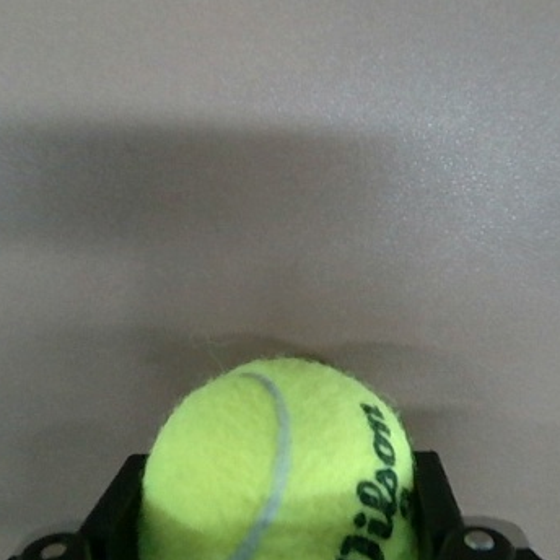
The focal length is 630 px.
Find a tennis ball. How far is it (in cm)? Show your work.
Position in the image: (279, 474)
Endpoints: (144, 498), (409, 498)
Size in pixels = 409 - 144 = 265 px
Physical size: about 5.7 cm
Depth = focal length * physical size / size in pixels = 630 * 5.7 / 265 = 13.6 cm
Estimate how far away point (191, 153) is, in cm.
16.7
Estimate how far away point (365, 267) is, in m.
0.172
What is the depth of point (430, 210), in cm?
17.0
